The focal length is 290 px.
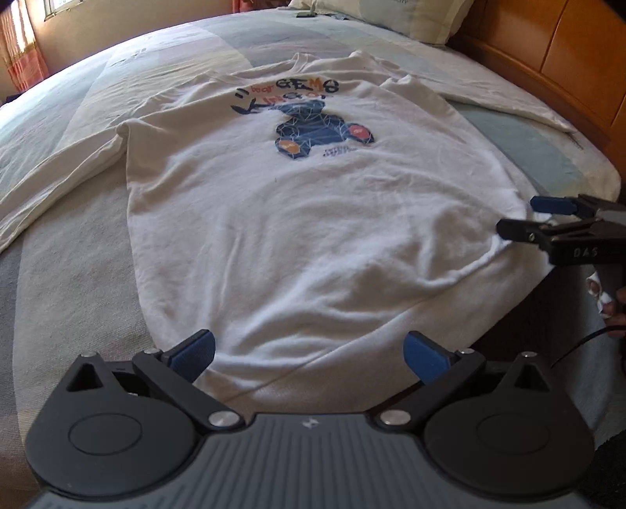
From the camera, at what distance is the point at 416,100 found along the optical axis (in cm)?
33.2

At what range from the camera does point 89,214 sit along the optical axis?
8.27 inches

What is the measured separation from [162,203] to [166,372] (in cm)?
17.6

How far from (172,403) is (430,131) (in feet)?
1.17

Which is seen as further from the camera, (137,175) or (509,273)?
(137,175)

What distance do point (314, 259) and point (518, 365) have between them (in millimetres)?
139

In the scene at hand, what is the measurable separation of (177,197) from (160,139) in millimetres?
89

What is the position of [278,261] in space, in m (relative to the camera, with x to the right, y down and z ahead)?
(-0.020, -0.002, 0.189)

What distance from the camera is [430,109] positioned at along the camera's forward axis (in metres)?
0.33

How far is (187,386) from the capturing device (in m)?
0.07

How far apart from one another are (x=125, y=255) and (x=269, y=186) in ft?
0.41

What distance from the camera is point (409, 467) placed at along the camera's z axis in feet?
0.14

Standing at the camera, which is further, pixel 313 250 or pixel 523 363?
pixel 313 250

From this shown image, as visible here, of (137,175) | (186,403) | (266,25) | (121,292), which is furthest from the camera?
(266,25)

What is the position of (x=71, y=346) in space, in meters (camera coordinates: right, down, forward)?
(-0.167, 0.057, 0.146)

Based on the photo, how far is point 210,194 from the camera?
0.730ft

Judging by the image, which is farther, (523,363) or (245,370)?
(245,370)

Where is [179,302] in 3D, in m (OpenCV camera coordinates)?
(-0.083, 0.024, 0.170)

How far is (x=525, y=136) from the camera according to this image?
0.34m

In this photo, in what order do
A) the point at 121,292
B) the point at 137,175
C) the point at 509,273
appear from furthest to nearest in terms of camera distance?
the point at 137,175
the point at 509,273
the point at 121,292

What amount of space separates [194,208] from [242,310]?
0.319 feet

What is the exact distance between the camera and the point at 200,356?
0.12m

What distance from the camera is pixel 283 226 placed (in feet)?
0.67
